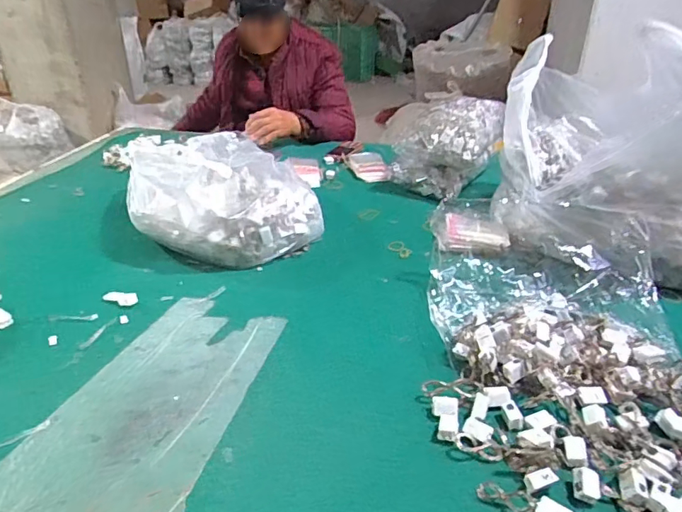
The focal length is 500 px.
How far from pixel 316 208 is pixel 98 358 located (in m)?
0.432

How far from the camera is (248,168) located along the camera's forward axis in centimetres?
88.2

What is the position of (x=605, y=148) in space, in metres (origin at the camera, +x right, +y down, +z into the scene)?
(0.391, -0.158, 0.742)

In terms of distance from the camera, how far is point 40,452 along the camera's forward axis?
0.514 metres

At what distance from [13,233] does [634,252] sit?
105.2 cm

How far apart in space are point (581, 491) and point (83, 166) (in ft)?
4.258

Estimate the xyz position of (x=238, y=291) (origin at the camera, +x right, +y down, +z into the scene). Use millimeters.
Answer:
(-158, 55, 774)

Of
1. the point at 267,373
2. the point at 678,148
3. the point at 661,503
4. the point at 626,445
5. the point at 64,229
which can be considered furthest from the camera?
the point at 64,229

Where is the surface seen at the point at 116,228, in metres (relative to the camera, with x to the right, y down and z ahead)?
(-0.429, -0.052, 0.960)

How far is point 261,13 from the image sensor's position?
4.980 ft

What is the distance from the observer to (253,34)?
1.567 m

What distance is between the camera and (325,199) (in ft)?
3.616

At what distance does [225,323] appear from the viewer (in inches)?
27.77

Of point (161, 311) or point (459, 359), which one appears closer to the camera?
point (459, 359)

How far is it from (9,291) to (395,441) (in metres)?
0.625

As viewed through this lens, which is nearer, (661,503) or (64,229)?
(661,503)

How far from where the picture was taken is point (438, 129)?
40.93 inches

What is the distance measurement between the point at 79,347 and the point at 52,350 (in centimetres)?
3.3

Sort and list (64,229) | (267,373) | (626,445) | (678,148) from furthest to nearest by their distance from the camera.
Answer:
(64,229), (678,148), (267,373), (626,445)

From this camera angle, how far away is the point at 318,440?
537mm

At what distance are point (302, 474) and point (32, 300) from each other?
0.509m

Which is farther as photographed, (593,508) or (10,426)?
(10,426)

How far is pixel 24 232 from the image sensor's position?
93.9cm
